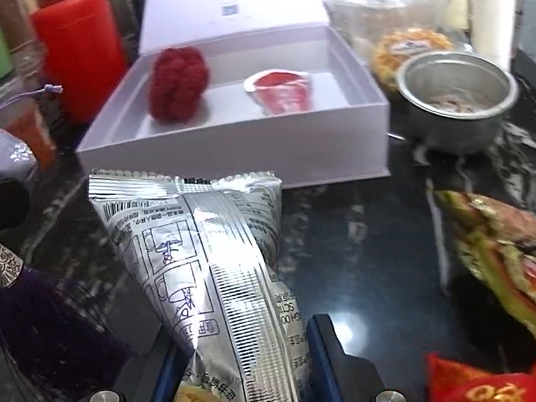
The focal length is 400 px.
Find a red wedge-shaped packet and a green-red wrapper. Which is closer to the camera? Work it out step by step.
Red wedge-shaped packet: pixel (278, 88), depth: about 38.4 cm
Green-red wrapper: pixel (513, 275), depth: about 14.1 cm
Comparison: 14.1 < 38.4
Answer: green-red wrapper
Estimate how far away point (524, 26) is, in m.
0.547
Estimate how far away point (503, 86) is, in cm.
25.6
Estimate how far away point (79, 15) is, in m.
0.363
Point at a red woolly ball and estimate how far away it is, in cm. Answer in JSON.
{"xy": [179, 81], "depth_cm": 35.2}
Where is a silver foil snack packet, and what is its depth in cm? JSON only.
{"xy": [217, 294], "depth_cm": 9.2}
